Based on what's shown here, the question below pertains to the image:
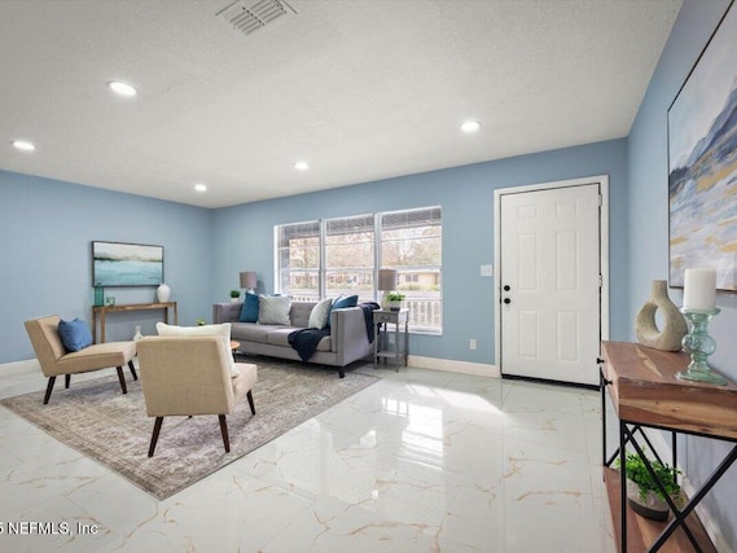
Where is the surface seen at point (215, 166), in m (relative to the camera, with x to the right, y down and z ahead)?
(-1.80, -1.30, 4.11)

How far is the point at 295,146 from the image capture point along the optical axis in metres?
3.51

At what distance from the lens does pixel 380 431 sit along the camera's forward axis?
261cm

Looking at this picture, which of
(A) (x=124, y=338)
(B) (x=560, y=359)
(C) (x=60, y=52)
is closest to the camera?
(C) (x=60, y=52)

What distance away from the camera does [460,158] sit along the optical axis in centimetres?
391

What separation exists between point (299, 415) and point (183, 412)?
0.94 m

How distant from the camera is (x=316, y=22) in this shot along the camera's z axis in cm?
180

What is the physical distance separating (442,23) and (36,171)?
16.5ft

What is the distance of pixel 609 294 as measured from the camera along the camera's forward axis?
338 cm

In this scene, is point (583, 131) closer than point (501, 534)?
No

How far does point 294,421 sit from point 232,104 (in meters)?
2.50

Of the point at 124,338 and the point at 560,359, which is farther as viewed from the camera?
the point at 124,338

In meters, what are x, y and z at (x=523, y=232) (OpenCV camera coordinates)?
(1.69, -0.48, 3.79)

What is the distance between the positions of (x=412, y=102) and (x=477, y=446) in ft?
8.22

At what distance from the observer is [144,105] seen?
104 inches

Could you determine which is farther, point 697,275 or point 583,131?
point 583,131

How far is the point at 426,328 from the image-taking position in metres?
4.51

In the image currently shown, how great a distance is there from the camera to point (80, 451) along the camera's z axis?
7.66ft

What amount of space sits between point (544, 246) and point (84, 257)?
5932mm

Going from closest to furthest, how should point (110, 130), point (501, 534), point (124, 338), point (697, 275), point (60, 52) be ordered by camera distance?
point (697, 275), point (501, 534), point (60, 52), point (110, 130), point (124, 338)

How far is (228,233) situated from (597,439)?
6.04 m

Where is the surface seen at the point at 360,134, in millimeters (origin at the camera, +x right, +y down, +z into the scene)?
(-70, -1308, 3203)

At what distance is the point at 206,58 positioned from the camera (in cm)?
208
